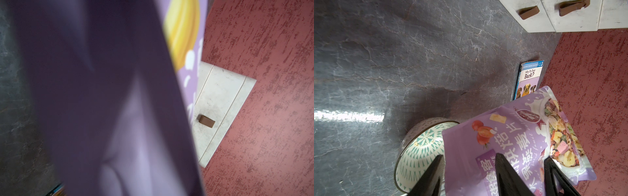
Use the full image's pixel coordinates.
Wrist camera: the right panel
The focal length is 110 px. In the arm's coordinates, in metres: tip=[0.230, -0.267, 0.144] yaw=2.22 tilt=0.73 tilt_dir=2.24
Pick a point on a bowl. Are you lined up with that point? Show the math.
Bowl: pixel (419, 152)
Spot straight below the gripper: (416, 102)
Offset right in the image: about -0.019 m, after correcting for the viewing angle (in raw pixels, the point is right of the landing spot)
Offset up in the image: about -0.087 m
Image right, in the arm's axes = (cos(yaw), sin(yaw)) = (cos(2.22), sin(2.22)) = (-0.605, 0.797)
Image up, in the arm's axes = (-sin(yaw), cos(yaw)) = (-0.797, -0.605)
Move = offset right * image right + offset up * image up = -0.019 * (-0.605, 0.797) + (-0.087) * (-0.797, -0.605) = (0.081, 0.037) m
Target = tip + move = (0.230, -0.267) + (0.081, 0.037) = (0.311, -0.230) m
Length of the move = sqrt(0.081^2 + 0.037^2) = 0.089 m
Lined up (within 0.02 m)? 0.089 >= 0.02, so no
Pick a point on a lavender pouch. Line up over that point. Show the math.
Lavender pouch: pixel (509, 144)
Spot straight below the gripper: (416, 102)
Offset right in the image: about 0.064 m
Offset up in the image: about -0.026 m
Image right, in the arm's axes = (cos(yaw), sin(yaw)) = (cos(2.22), sin(2.22)) = (-0.605, 0.797)
Image up, in the arm's axes = (-sin(yaw), cos(yaw)) = (-0.797, -0.605)
Move = offset right * image right + offset up * image up = 0.064 * (-0.605, 0.797) + (-0.026) * (-0.797, -0.605) = (-0.018, 0.067) m
Target = tip + move = (0.230, -0.267) + (-0.018, 0.067) = (0.212, -0.200) m
Length of the move = sqrt((-0.018)^2 + 0.067^2) = 0.069 m
Lined up before the move (within 0.02 m)? 0.069 >= 0.02, so no
